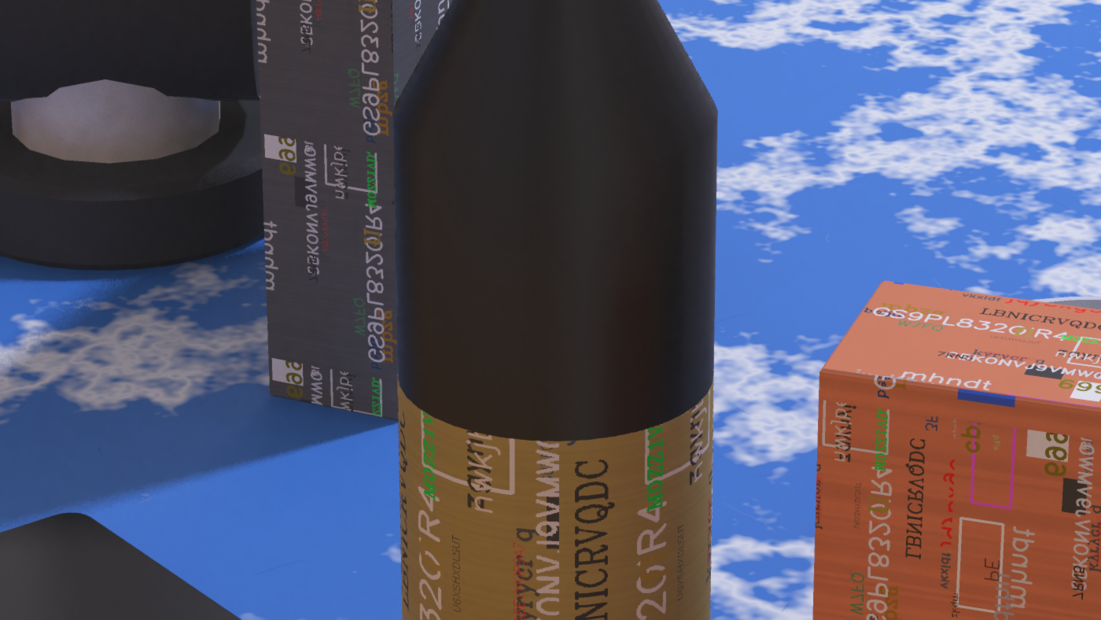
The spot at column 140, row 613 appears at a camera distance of 1.3 m.
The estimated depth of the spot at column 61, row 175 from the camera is 1.6 m.
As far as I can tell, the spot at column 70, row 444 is 1.4 m from the camera.
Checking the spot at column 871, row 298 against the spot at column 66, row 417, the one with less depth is the spot at column 871, row 298.
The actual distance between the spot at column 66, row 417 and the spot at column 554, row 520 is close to 0.4 m.
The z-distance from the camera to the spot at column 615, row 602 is 1.1 m.
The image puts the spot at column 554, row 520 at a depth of 1.1 m.
